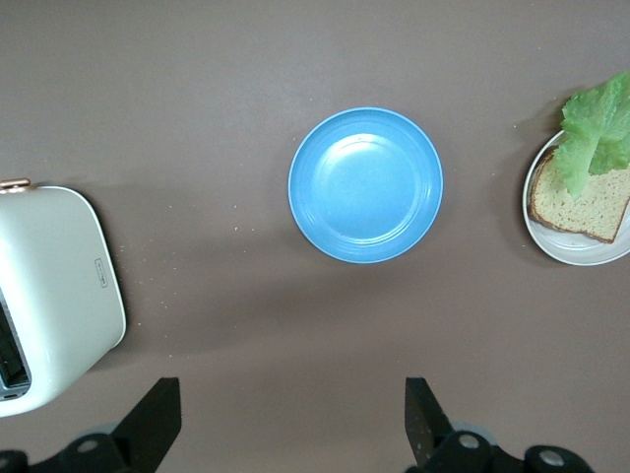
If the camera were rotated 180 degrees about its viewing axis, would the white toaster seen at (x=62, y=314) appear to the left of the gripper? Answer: no
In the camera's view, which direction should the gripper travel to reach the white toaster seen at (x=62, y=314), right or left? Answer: left
